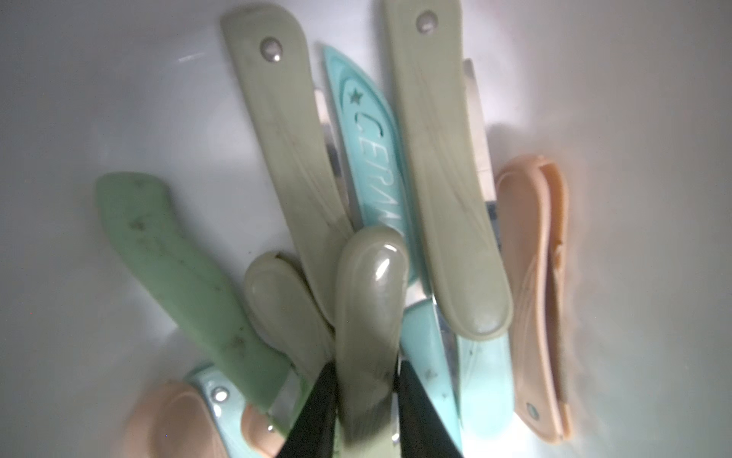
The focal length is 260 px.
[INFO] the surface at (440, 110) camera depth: 0.072 metres
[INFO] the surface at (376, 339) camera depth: 0.079 metres
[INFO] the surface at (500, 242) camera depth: 0.083 metres
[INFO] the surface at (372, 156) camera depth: 0.081 metres
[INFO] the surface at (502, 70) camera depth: 0.080 metres
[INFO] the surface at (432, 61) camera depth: 0.070 metres
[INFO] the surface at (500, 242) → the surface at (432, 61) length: 0.055 metres
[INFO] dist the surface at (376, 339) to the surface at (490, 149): 0.069 metres
